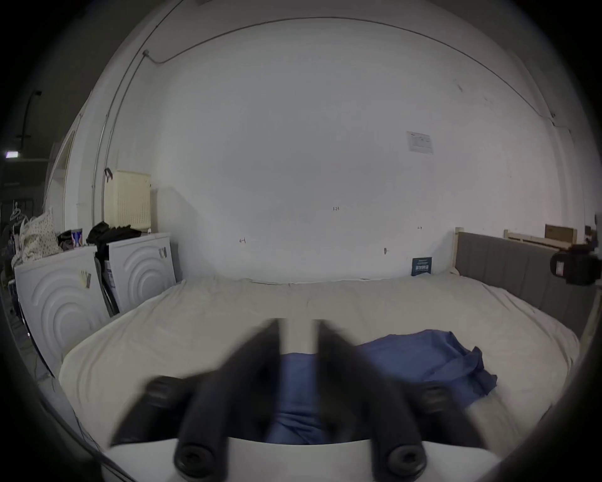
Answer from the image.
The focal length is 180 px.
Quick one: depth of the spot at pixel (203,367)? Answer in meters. 0.376 meters
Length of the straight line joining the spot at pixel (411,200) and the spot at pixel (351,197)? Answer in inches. 17.2 inches
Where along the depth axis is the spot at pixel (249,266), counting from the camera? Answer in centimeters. 123.3 centimeters
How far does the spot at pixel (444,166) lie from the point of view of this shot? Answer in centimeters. 100.1 centimeters
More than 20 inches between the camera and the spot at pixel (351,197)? yes
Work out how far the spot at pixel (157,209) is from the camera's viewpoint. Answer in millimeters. 1265 millimeters
